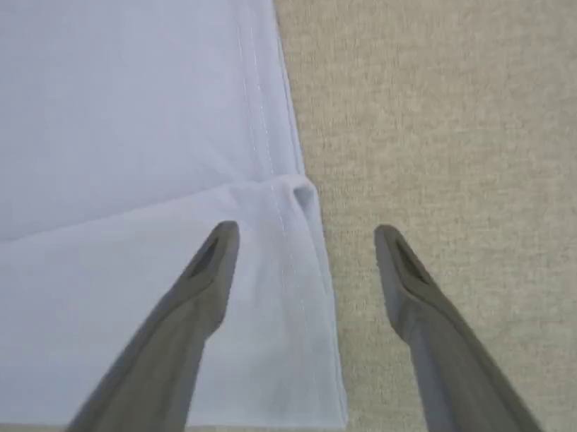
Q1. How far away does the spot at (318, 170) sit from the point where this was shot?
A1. Roughly 5.9 in from the viewpoint.

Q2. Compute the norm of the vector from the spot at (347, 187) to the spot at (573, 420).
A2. I get 5.2 in.

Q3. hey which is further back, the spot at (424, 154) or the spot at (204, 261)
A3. The spot at (424, 154) is further.

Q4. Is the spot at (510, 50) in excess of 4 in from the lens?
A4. Yes.

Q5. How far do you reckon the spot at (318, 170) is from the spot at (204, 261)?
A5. approx 3.0 in

